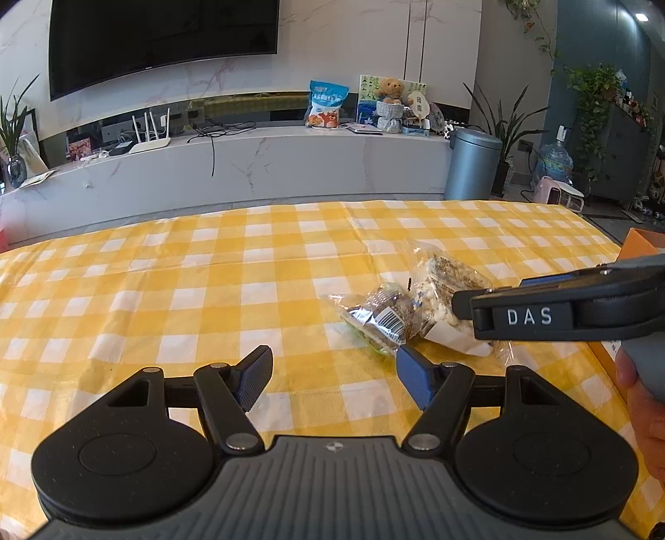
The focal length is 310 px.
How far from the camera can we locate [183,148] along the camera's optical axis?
1.13 m

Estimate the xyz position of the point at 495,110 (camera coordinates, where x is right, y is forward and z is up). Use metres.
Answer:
(1.033, 1.565, 1.071)

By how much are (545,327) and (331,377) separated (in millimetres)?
131

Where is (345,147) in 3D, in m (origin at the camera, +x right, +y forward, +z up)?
(0.055, 1.329, 0.599)

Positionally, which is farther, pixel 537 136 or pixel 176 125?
pixel 537 136

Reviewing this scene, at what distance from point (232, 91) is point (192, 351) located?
4.856 feet

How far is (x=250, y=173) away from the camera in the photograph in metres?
1.29

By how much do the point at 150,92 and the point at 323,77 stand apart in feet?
2.87

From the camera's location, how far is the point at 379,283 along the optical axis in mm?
272

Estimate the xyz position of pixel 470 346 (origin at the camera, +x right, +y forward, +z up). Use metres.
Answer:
(0.090, 0.186, -0.045)

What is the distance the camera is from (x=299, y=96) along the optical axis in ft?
4.45

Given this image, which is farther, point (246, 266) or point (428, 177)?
point (428, 177)

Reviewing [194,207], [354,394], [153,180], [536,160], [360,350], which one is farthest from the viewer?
[536,160]

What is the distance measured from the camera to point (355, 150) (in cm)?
135.0

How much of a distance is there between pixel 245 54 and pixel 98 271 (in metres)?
1.29

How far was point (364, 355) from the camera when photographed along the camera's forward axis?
0.21m

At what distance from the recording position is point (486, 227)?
0.38 meters

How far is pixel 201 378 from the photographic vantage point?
88 millimetres

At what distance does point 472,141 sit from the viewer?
1.25m

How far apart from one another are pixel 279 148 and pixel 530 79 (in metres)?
1.80

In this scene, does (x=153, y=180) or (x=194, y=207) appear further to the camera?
(x=194, y=207)

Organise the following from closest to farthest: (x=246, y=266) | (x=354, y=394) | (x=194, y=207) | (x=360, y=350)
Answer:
(x=354, y=394) → (x=360, y=350) → (x=246, y=266) → (x=194, y=207)

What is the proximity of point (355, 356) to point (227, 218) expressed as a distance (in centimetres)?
24.7
